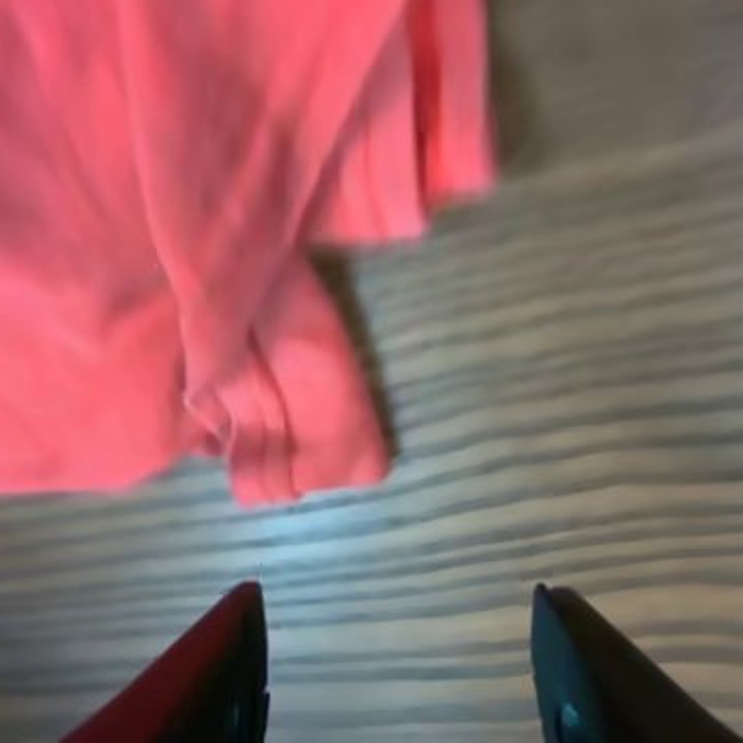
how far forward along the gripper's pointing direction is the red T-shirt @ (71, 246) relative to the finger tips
7.0 centimeters along the approach axis.
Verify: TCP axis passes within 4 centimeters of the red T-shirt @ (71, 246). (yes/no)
no
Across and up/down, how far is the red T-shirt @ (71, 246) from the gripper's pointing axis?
Move 7.5 centimeters left and 3.5 centimeters up.
